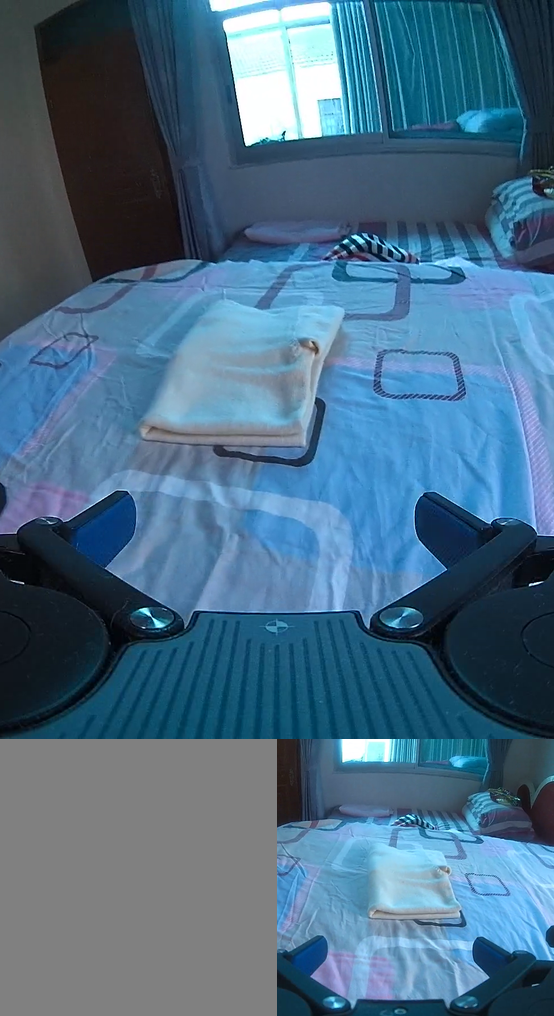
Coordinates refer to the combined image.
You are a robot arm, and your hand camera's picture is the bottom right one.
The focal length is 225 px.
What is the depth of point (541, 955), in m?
0.34
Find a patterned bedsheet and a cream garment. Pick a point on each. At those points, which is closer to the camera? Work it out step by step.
Patterned bedsheet: pixel (286, 898), depth ≈ 43.2 cm
Cream garment: pixel (411, 883), depth ≈ 47.5 cm
Comparison: 43.2 < 47.5
Closer to the camera: patterned bedsheet
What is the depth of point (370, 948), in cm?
34.7
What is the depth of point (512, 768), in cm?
194.0
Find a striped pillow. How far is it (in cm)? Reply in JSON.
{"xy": [500, 815], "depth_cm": 160.3}
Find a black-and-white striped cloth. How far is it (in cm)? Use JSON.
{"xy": [415, 821], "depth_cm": 129.9}
